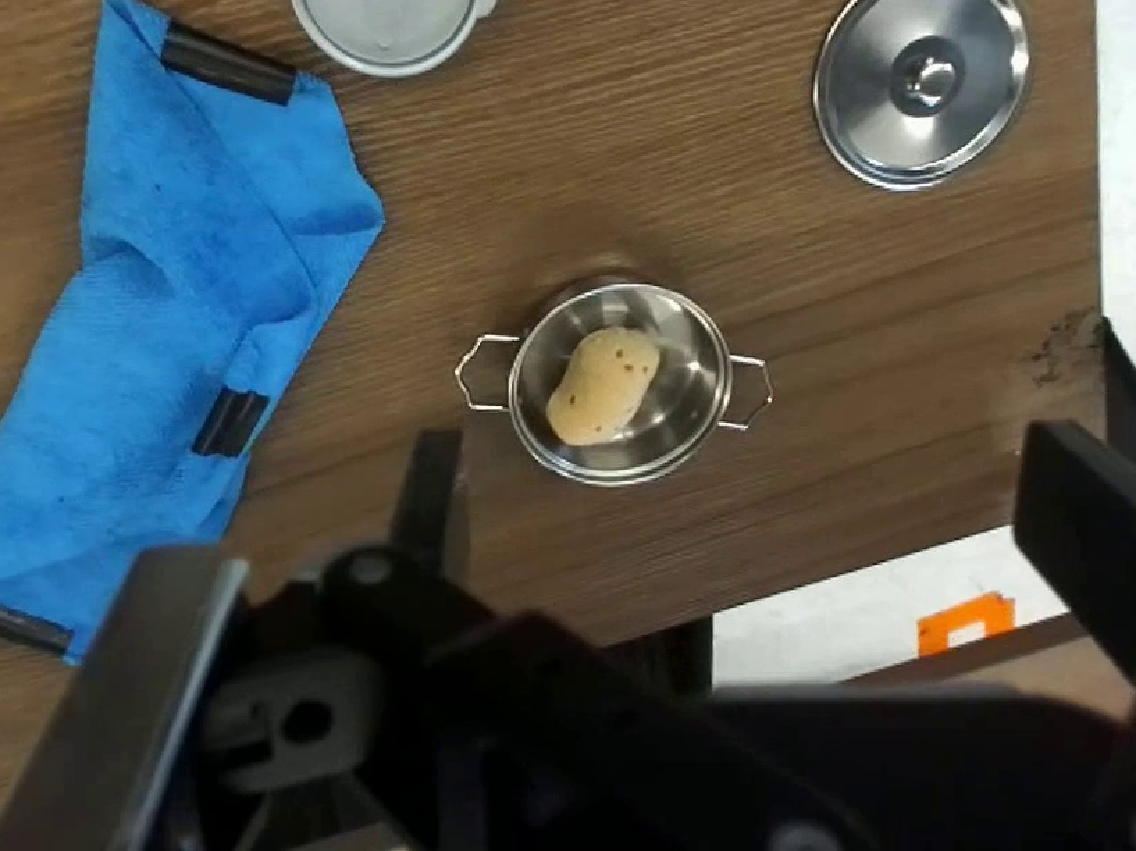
If the photo is rotated 90 degrees clockwise, which ends up farther left: the brown plushy or the silver lid?
Answer:
the brown plushy
The silver lid gets reached by a sideways scan starting at the image centre if the scan goes which way, right or left?
Answer:
right
If my eyes are on the brown plushy and I'm where the camera is, should I glance left or right to spot the silver lid?
Answer:
right
